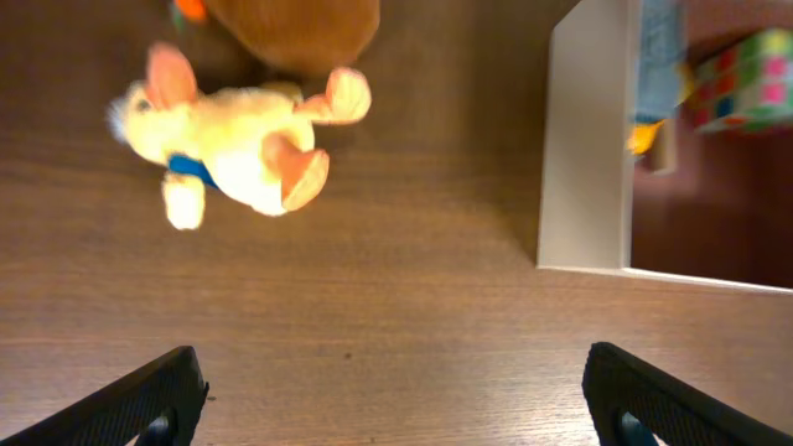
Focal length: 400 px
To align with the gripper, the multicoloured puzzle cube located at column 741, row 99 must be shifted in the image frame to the left.
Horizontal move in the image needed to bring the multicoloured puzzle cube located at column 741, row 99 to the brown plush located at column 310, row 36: left.
